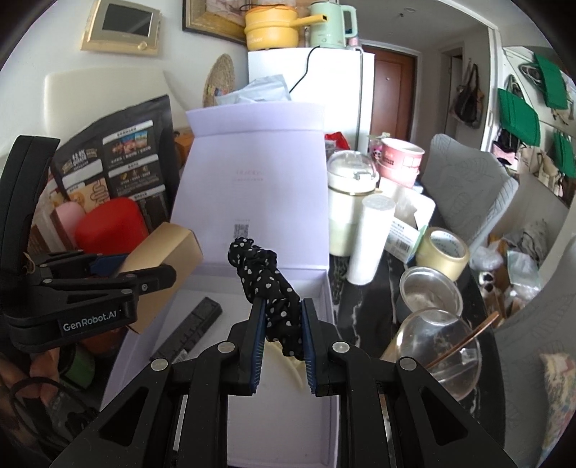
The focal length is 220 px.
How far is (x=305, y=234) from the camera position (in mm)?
276

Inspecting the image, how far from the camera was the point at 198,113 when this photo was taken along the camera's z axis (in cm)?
29.4

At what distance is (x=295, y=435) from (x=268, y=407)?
4.3 centimetres

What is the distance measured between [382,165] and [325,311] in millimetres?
288

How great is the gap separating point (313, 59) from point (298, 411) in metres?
0.988

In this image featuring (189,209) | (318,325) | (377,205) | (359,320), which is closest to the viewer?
(318,325)

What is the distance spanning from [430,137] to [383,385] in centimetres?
340.5

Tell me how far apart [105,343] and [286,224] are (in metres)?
0.296

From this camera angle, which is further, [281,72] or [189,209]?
[281,72]

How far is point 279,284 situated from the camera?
0.406 ft

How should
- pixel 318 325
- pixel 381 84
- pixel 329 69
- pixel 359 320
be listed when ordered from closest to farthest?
pixel 318 325 → pixel 359 320 → pixel 329 69 → pixel 381 84

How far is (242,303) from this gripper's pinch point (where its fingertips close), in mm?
178

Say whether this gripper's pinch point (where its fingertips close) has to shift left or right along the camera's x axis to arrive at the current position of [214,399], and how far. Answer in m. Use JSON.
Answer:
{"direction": "left", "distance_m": 0.021}

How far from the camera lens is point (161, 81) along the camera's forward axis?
40.2 centimetres

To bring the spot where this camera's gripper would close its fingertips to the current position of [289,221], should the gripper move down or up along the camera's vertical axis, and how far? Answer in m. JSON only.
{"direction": "up", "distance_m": 0.068}

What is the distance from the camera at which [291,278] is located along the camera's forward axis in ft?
0.908

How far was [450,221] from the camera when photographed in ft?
1.563

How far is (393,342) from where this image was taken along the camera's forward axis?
14.6 cm

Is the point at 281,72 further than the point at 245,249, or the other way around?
the point at 281,72

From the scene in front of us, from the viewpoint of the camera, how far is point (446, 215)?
499 millimetres

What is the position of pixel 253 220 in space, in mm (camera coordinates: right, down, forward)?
(-38, -33, 285)

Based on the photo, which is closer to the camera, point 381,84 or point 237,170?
point 237,170

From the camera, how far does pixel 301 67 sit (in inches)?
25.47

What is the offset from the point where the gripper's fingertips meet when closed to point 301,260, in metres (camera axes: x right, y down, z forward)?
(0.021, -0.019, 0.140)

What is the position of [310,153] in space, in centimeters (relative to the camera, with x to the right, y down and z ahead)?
(4.1, -13.6, 30.9)

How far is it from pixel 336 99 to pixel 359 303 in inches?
31.09

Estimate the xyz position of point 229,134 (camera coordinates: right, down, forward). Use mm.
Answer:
(-90, -185, 331)
